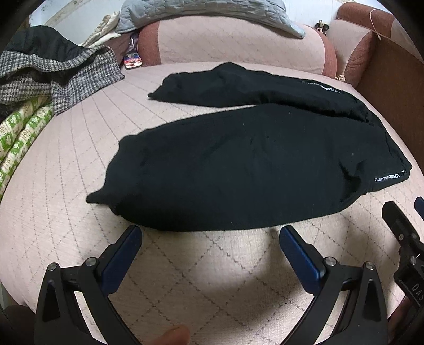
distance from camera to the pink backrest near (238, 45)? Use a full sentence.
From the viewpoint of this photo, the pink backrest near (238, 45) is 40.9 centimetres away.

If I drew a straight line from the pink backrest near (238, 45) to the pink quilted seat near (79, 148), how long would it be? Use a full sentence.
The distance from the pink backrest near (238, 45) to the pink quilted seat near (79, 148) is 54.5 centimetres.

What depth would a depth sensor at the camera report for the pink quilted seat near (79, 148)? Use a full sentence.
In this image, the depth of the pink quilted seat near (79, 148) is roughly 18.7 centimetres.

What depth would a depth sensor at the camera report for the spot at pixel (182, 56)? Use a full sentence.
The range from the camera to the spot at pixel (182, 56) is 43.8 centimetres.

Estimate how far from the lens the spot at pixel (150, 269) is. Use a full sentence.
From the look of it, the spot at pixel (150, 269) is 10.1 centimetres from the camera.

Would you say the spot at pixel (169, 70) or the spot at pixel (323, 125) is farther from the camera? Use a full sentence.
Comparing the spot at pixel (323, 125) and the spot at pixel (169, 70), the more distant object is the spot at pixel (169, 70).

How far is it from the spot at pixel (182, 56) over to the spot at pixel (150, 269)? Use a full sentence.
The Euclidean distance from the spot at pixel (182, 56) to the spot at pixel (150, 269) measures 59.1 centimetres.

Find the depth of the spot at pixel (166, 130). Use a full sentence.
In this image, the depth of the spot at pixel (166, 130) is roughly 18.2 centimetres.

